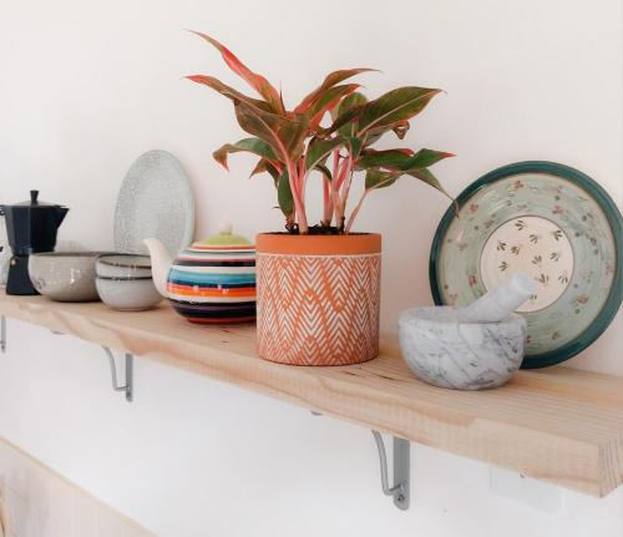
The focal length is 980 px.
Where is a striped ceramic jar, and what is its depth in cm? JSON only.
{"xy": [214, 283], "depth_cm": 134.2}
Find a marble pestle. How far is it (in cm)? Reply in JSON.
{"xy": [499, 300], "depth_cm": 105.1}
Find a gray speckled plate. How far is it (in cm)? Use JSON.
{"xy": [155, 204], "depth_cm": 173.4}
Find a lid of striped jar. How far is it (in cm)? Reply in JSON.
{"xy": [224, 239], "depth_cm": 138.4}
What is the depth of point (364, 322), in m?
1.18
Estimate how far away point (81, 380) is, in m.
2.09
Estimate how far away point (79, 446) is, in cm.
211.8
